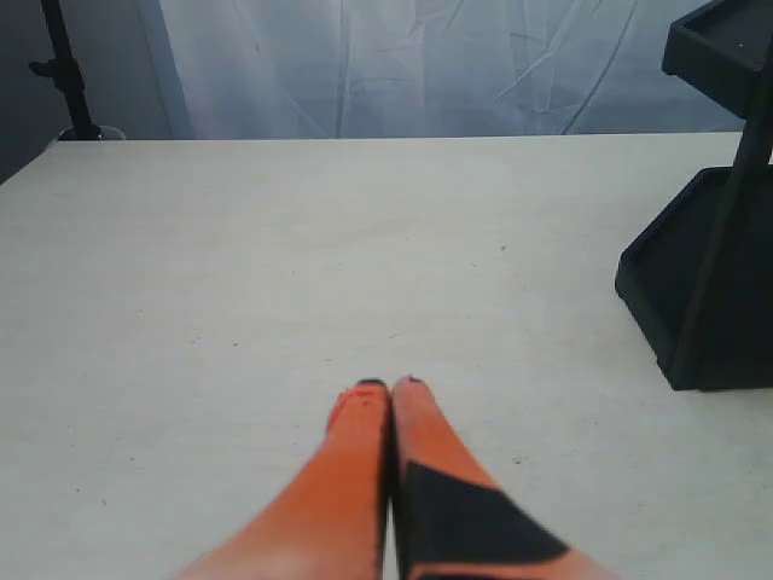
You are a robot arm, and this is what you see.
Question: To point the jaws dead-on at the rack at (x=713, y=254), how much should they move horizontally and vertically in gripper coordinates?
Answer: 171 mm right, 34 mm down.

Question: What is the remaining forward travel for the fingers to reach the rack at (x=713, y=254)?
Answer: 195 mm.

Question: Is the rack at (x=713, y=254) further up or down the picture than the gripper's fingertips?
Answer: Up.

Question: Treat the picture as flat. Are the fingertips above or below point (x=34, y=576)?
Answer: Above.

